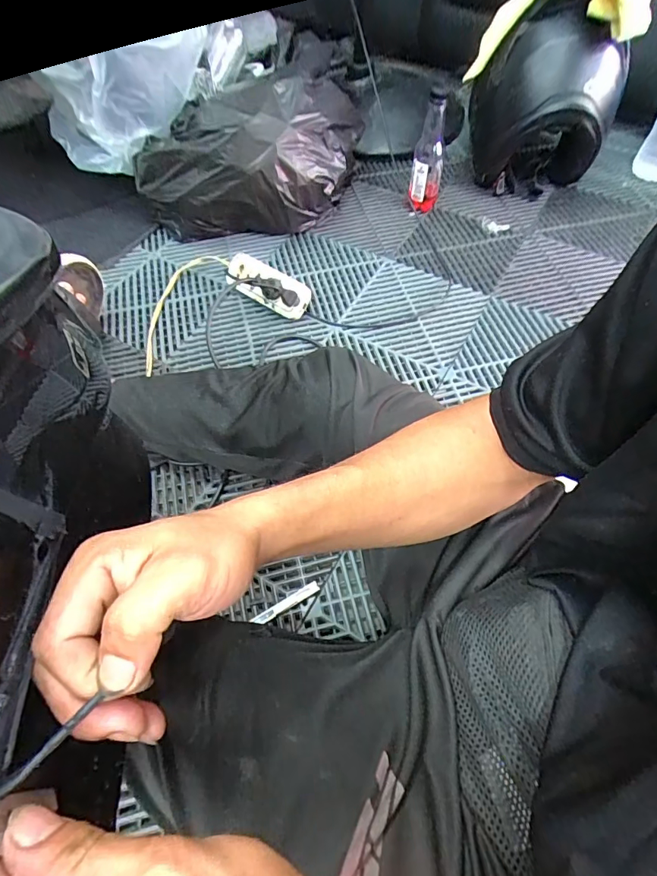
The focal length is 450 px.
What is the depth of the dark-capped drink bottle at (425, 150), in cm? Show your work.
Endpoints: (440, 87), (419, 212)
Physical span ≈ 23.3 cm
Span in the image = √((440 − 419)² + (212 − 87)²) = 127 px
Distance from the camera = focal length × physical span / span in the image = 450 × 23.3 / 127 = 82.6 cm
